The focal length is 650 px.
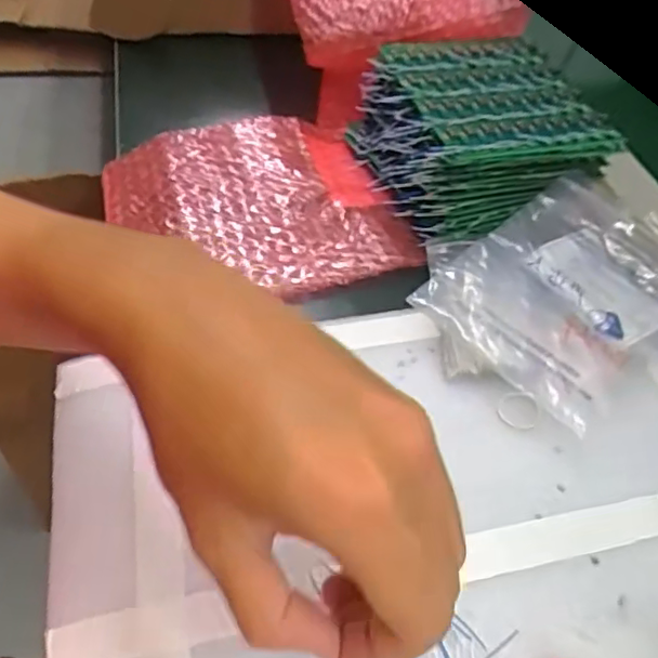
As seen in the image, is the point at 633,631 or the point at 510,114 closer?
the point at 633,631

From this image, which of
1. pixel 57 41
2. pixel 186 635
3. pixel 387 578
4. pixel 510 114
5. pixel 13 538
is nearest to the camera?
pixel 387 578

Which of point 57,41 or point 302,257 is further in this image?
point 57,41

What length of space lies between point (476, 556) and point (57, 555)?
188 millimetres

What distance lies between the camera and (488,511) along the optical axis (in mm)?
295

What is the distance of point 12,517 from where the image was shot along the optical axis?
108.5cm

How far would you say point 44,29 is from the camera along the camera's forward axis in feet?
7.301

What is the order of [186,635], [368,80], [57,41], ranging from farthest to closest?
[57,41] → [368,80] → [186,635]

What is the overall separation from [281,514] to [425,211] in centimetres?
29.2

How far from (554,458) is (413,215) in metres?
0.185

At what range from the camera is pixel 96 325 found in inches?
7.76

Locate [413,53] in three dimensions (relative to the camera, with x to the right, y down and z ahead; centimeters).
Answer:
(6.0, -19.6, 46.1)

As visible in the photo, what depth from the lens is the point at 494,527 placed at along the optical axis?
0.290m

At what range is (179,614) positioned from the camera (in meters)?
0.254

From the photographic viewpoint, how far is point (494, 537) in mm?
287

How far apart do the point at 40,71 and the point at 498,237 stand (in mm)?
2162

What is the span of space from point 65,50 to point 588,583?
2339 millimetres

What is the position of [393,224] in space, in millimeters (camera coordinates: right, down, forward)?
(43, -70, 436)

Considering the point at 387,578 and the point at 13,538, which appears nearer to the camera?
the point at 387,578

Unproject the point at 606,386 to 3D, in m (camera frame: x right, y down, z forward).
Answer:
(0.140, 0.029, 0.327)

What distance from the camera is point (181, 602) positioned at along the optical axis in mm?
256

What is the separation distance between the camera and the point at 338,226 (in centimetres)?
43.3

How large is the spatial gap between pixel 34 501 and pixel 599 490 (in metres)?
1.017
